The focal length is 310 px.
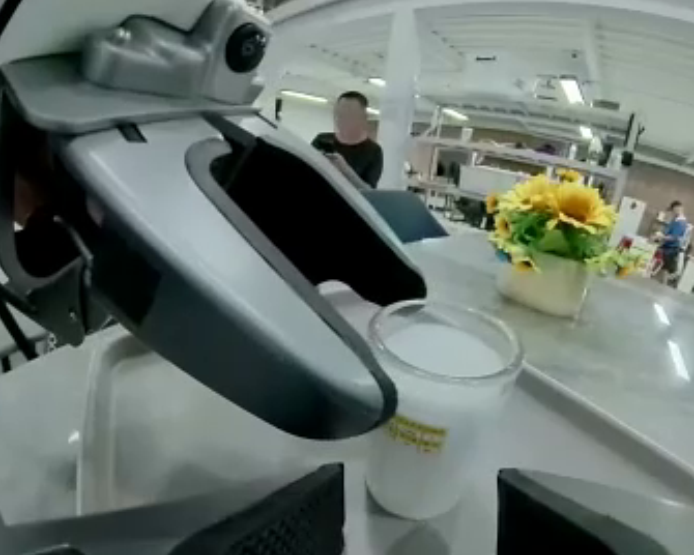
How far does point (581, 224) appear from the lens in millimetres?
286

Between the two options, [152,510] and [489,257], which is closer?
[152,510]

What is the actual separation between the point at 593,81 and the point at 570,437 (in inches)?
177.84

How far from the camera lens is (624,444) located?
0.388ft

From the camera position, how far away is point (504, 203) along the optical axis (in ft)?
1.236

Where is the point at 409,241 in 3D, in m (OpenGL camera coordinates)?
(0.153, 0.093, -0.776)

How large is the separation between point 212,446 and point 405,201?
0.753m

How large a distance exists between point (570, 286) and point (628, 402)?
0.582 ft

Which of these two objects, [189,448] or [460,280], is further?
[460,280]

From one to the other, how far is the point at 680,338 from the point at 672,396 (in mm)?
210

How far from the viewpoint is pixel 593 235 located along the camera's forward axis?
0.929 ft

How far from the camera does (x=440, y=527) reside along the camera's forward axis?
0.357ft

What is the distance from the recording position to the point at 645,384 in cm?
20.7

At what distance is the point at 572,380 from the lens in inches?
8.70

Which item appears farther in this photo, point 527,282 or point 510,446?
point 527,282

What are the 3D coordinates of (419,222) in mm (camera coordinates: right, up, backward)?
(191, 151, -828)

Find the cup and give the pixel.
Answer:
(436, 437)

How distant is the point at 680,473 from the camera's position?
0.287ft
